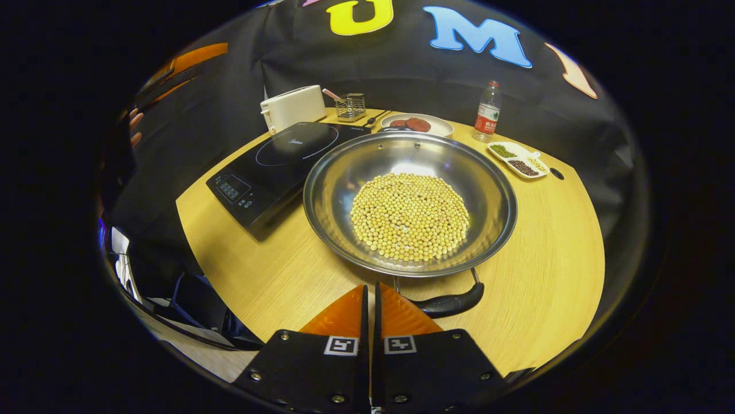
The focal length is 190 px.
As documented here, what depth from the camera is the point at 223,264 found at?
0.703ft

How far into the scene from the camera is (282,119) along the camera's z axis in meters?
0.452

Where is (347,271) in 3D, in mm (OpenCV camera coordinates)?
(-25, 82, 210)

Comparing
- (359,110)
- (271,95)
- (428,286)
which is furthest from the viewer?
(271,95)

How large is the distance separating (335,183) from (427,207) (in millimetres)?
137

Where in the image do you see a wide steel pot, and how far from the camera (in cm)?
(344, 178), 27.2 cm

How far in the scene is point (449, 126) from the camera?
45.0 cm

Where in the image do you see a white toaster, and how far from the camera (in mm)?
(293,106), 456 mm

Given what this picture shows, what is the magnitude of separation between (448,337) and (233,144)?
1.355 meters

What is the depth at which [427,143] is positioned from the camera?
0.283 metres

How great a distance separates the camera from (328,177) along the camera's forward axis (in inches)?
9.78

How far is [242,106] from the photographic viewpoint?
729mm

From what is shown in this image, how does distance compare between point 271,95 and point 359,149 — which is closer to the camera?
point 359,149

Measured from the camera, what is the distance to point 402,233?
0.228 metres

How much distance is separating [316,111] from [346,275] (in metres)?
0.618

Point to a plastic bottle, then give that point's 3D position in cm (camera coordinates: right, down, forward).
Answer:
(487, 115), at (31.8, -29.1, 35.2)

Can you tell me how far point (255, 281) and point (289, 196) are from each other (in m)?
0.147

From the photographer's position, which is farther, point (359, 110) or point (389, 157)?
point (359, 110)

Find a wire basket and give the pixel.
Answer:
(351, 106)

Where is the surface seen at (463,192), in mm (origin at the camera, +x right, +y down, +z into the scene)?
(147, -33, 255)

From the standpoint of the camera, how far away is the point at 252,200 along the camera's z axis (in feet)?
0.759

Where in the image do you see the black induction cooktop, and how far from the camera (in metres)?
(275, 161), 0.305 metres
